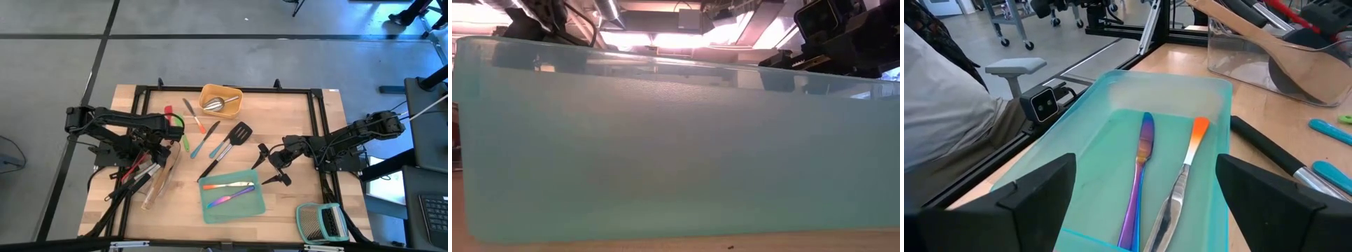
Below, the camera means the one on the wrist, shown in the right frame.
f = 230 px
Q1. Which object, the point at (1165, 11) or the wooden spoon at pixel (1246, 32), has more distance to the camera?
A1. the point at (1165, 11)

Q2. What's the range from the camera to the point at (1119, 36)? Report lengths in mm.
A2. approx. 724 millimeters

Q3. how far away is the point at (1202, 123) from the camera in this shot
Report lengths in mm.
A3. approx. 333 millimeters

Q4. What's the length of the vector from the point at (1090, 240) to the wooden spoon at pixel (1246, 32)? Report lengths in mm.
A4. approx. 387 millimeters

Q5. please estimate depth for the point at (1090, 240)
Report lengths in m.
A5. approx. 0.215 meters

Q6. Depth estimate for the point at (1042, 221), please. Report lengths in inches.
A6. approx. 2.9 inches

